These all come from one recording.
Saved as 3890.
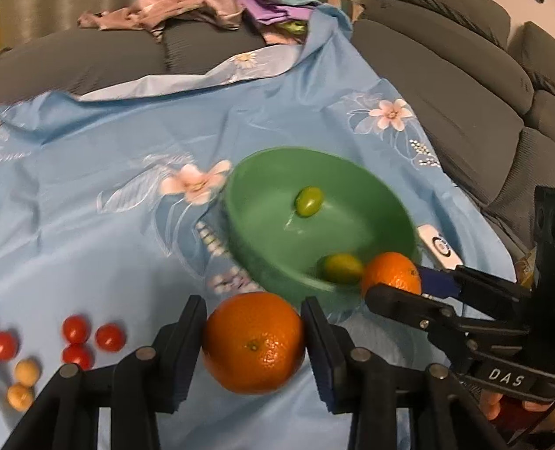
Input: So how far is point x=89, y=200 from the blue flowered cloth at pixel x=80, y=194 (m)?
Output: 0.04 meters
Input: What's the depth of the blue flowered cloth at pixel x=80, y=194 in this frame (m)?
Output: 0.28 meters
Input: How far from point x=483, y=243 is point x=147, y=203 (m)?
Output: 0.62 meters
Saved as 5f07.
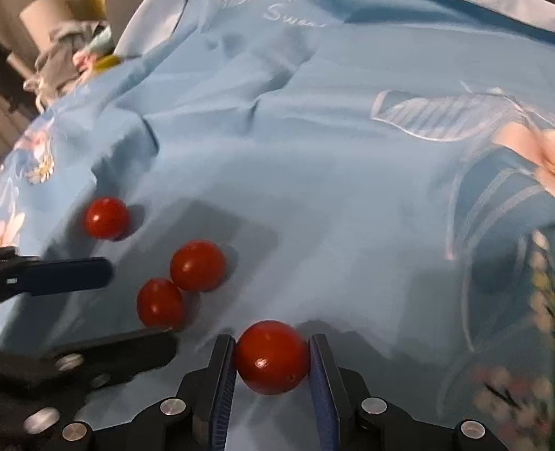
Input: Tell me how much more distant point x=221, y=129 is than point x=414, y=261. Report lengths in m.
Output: 0.09 meters
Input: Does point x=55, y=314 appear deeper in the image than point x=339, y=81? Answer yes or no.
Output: No
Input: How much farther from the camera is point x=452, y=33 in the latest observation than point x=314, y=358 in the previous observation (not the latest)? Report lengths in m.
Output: 0.23 meters
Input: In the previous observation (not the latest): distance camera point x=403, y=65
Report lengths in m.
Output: 0.65 meters
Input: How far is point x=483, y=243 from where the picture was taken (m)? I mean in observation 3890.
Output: 0.45 meters
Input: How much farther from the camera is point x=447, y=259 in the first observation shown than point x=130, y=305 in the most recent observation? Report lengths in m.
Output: 0.18 meters
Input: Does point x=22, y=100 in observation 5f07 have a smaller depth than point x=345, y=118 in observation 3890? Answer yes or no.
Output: No
